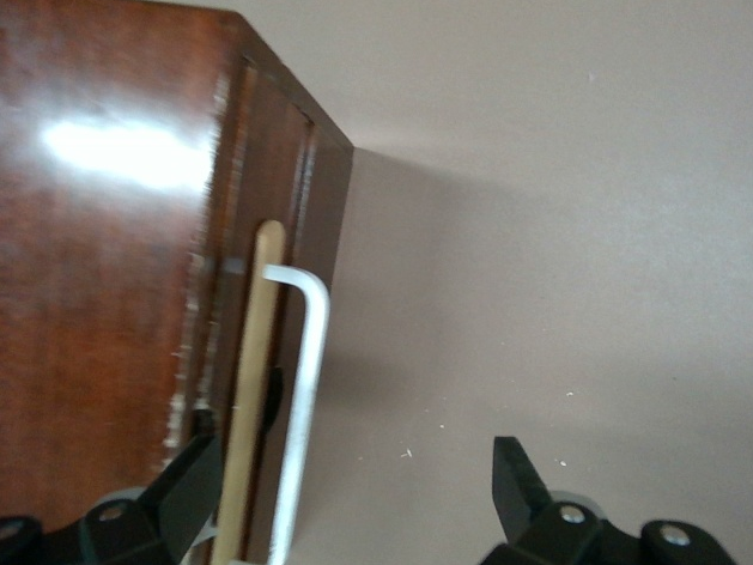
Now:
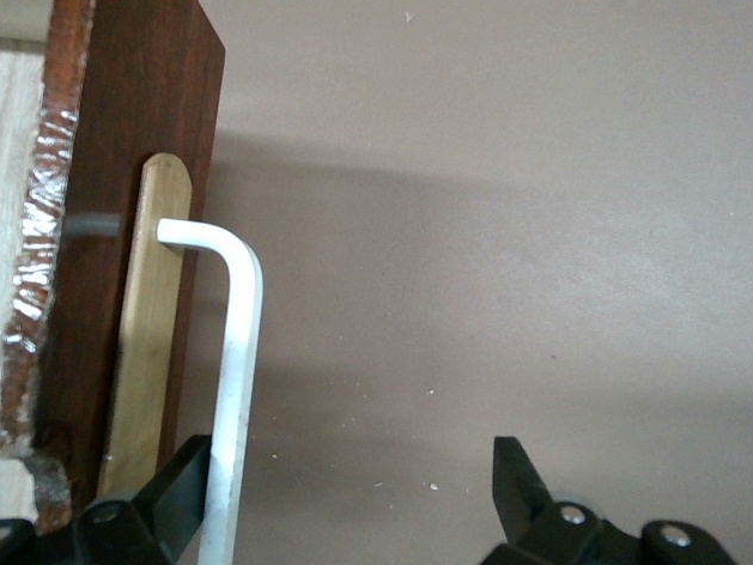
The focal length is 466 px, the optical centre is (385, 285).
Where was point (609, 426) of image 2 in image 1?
[711, 438]
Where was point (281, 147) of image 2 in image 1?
[469, 185]
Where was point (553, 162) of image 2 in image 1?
[701, 220]
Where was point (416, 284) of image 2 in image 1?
[569, 309]
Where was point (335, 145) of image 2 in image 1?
[515, 187]
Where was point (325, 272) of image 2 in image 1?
[496, 292]
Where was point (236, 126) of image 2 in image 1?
[432, 162]
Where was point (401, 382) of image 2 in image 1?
[547, 384]
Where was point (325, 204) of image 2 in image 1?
[501, 236]
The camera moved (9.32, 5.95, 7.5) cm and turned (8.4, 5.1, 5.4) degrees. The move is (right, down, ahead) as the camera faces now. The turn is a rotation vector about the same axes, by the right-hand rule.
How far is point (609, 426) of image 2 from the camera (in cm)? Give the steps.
Same point in image 1: (711, 438)
Lens distortion: small
With the camera's turn undone = (711, 438) rotated by (-8.4, -5.1, -5.4) degrees = (684, 476)
Parallax in x = 684 − 609 = 75 px
Pixels from centre = 684 − 385 = 299 px
Depth = (focal length × move right − pixels from centre × move ahead) ÷ parallax = (466 × 9.32 − 299 × 7.5) ÷ 75 = (4343.12 − 2242.5) ÷ 75 = 2100.62 ÷ 75 = 28.0 cm
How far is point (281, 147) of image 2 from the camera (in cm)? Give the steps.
Same point in image 1: (469, 185)
Lens distortion: small
With the camera's turn undone = (469, 185) rotated by (-8.4, -5.1, -5.4) degrees = (419, 250)
Parallax in x = 419 − 281 = 138 px
Pixels from centre = 419 − 385 = 34 px
Depth = (focal length × move right − pixels from centre × move ahead) ÷ parallax = (466 × 9.32 − 34 × 7.5) ÷ 138 = (4343.12 − 255) ÷ 138 = 4088.12 ÷ 138 = 29.6 cm
